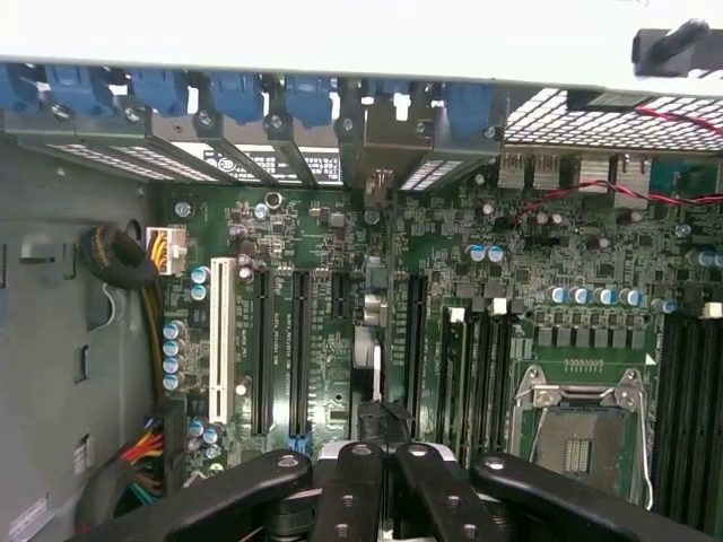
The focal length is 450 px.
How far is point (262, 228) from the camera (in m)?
0.237
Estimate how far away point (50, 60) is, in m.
0.086
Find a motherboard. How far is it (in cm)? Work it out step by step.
Location: (508, 313)
Edges: (165, 310), (682, 349)
Apparent size = sqrt((682 - 165)**2 + (349 - 310)**2) = 518 px
Real size ~ 28.5 cm
Depth = focal length * real size / apparent size = 450 * 28.5 / 518 = 24.8 cm
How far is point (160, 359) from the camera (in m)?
0.240
